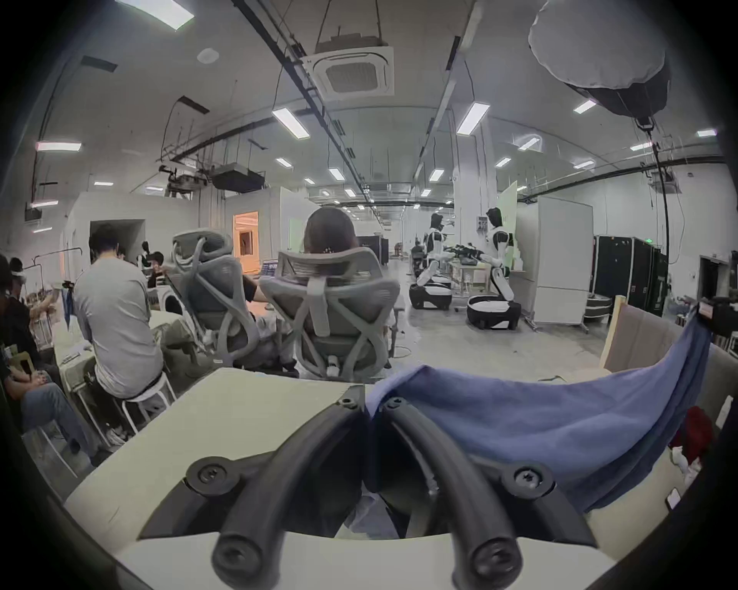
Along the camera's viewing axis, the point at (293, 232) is 6.53 m out.
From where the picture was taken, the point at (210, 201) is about 5.28 m away.
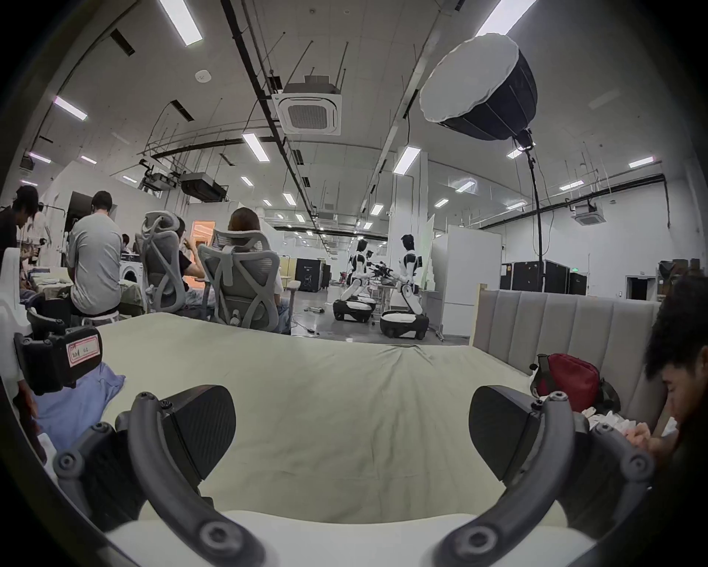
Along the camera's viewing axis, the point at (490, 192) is 6.17 m out.
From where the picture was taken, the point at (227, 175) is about 5.92 m away.
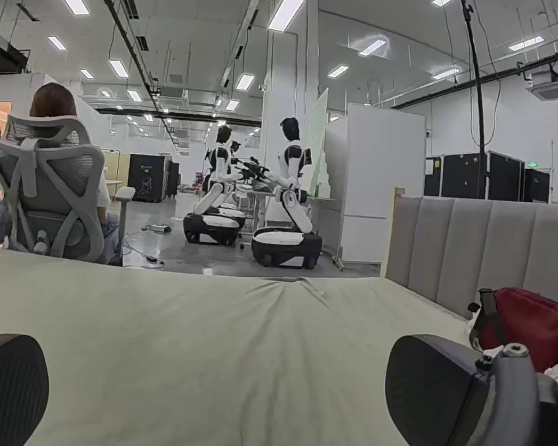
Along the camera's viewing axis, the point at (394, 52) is 6.62 m out.
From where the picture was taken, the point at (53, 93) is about 0.82 m away.
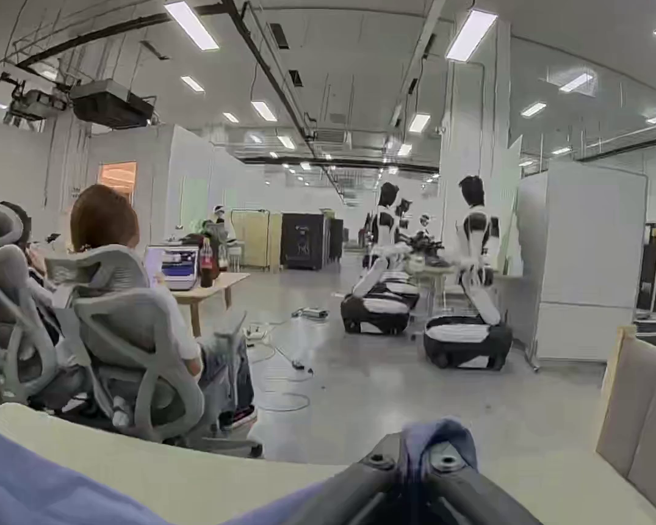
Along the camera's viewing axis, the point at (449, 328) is 2.58 m out.
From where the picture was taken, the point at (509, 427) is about 1.59 m away.
